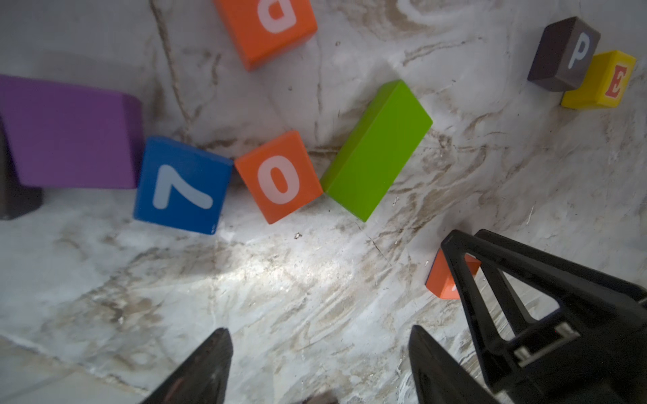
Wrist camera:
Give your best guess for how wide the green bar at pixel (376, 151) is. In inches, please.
1.2 inches
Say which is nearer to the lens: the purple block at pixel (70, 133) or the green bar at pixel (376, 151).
The purple block
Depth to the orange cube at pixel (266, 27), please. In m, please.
0.080 metres
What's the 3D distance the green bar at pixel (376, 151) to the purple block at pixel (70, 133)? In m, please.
0.113 metres
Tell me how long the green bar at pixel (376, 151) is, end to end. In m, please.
0.060 metres
